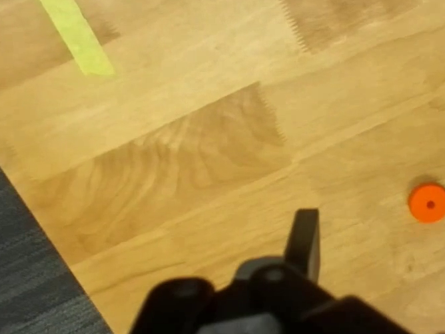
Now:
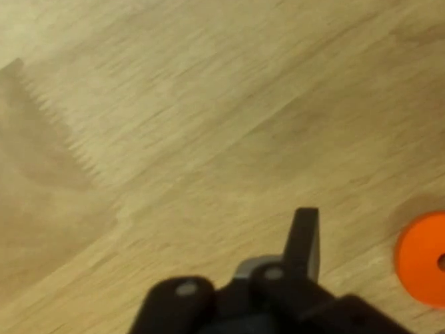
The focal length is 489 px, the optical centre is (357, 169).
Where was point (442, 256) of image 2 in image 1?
[429, 202]
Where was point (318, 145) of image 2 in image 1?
[386, 145]
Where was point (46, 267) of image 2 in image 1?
[255, 177]
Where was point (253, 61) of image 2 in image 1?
[365, 103]
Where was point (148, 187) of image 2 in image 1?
[308, 150]
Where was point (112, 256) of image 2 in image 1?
[286, 177]
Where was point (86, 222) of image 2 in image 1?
[276, 160]
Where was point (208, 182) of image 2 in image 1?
[335, 152]
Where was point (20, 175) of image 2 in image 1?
[250, 134]
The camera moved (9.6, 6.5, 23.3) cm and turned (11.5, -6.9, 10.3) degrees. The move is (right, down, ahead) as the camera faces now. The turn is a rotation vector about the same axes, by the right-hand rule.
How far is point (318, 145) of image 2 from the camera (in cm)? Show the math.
In image 1: (386, 145)
Lens distortion: small
Corrected for the turn = (386, 145) rotated by (-11.5, 6.9, -10.3) degrees = (450, 233)
Parallax in x = 450 - 318 = 132 px
Pixels from centre = 450 - 357 = 93 px
Depth = (focal length · move right - pixels from centre · move ahead) / parallax = (489 · 9.6 - 93 · 23.3) / 132 = (4694.4 - 2166.9) / 132 = 2527.5 / 132 = 19.1 cm
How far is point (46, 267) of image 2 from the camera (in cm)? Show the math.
In image 1: (255, 177)
Lens distortion: small
Corrected for the turn = (255, 177) rotated by (-11.5, 6.9, -10.3) degrees = (325, 289)
Parallax in x = 325 - 46 = 279 px
Pixels from centre = 325 - 357 = -32 px
Depth = (focal length · move right - pixels from centre · move ahead) / parallax = (489 · 9.6 - (-32) · 23.3) / 279 = (4694.4 - (-745.6)) / 279 = 5440 / 279 = 19.5 cm
